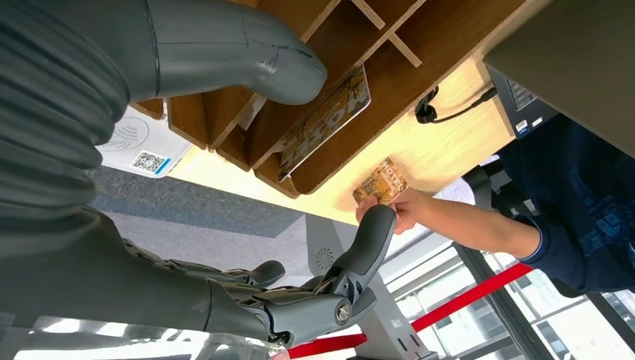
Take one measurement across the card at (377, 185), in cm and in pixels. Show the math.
Physical size: about 4.7 cm
Edge pixels: (369, 176), (392, 200)
Size in pixels = sqrt((392 - 369)^2 + (200 - 176)^2) = 33 px
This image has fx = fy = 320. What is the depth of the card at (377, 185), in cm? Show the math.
Depth = focal length * physical size / size in pixels = 320 * 4.7 / 33 = 45.6 cm
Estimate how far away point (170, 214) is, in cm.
172.9
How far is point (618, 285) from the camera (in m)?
0.578
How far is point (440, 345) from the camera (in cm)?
304.3
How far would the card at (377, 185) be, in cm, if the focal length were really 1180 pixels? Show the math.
Depth = focal length * physical size / size in pixels = 1180 * 4.7 / 33 = 168.1 cm
